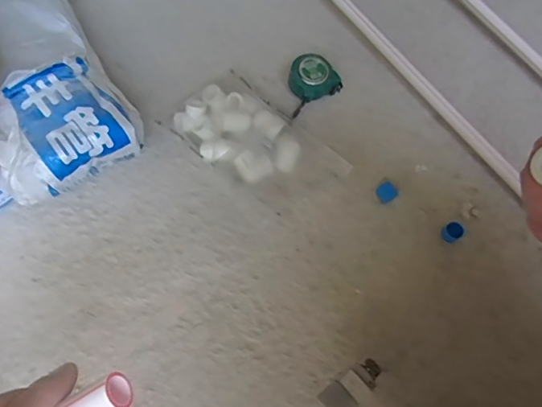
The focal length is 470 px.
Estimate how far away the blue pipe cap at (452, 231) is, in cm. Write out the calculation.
Endpoints: (441, 231), (464, 231)
True span: about 3.0 cm
Span in the image = 464 - 441 = 23 px
Distance from the camera = focal length * true span / span in the image = 470 * 3.0 / 23 = 61.3 cm
